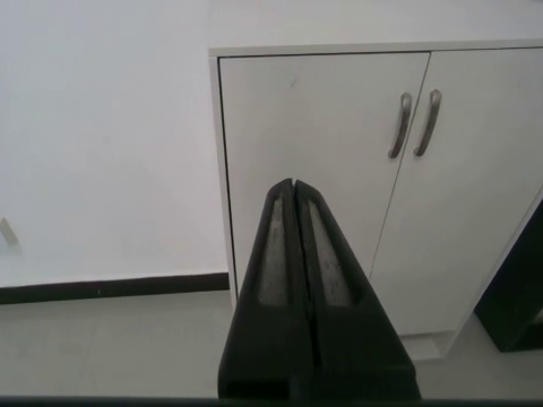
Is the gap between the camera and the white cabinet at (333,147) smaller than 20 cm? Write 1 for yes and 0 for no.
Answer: 0
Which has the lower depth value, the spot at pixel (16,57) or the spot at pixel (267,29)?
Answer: the spot at pixel (267,29)
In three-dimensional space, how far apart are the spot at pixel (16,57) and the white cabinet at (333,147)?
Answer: That's roughly 52.6 cm.
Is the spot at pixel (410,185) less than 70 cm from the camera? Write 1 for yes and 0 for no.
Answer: 1
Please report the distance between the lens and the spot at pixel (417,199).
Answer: The camera is 52.9 cm from the spot at pixel (417,199).
